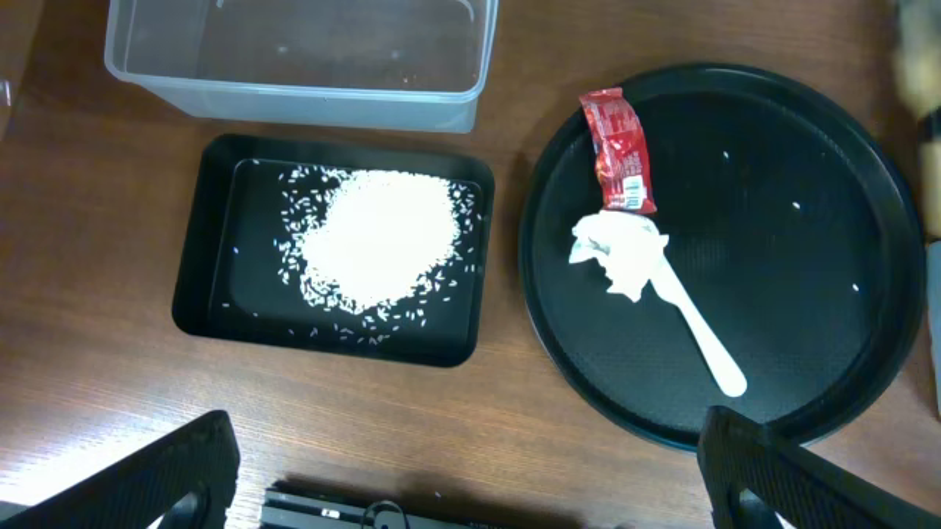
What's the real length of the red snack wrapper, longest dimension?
11.8 cm.
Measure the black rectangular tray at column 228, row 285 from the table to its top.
3.2 cm.
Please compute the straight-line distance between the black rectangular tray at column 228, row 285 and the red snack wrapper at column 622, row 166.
38.6 cm.
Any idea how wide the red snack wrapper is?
4.6 cm.
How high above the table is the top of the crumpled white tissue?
3.8 cm.
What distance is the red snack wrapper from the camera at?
43.2 cm.
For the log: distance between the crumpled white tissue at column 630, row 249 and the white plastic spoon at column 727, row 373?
14.4 cm.
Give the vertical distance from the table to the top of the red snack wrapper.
3.6 cm.
